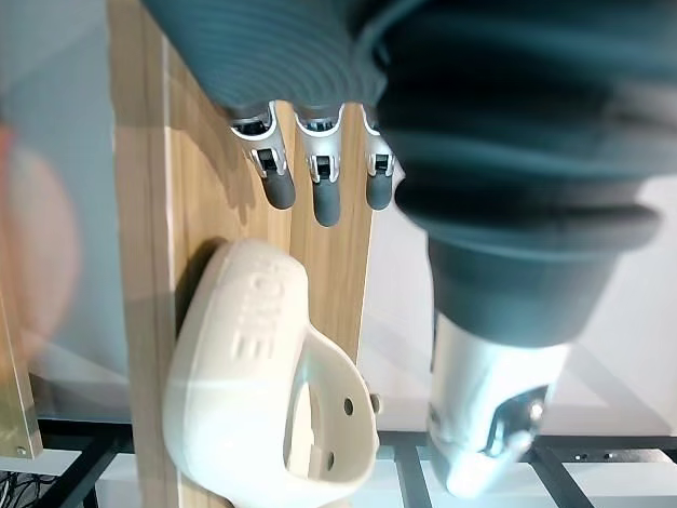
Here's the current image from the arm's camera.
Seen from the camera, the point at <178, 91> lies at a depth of 3.6 in.
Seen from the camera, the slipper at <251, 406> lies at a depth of 3.7 in.
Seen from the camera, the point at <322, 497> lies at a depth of 4.7 in.
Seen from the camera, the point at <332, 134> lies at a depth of 4.7 in.
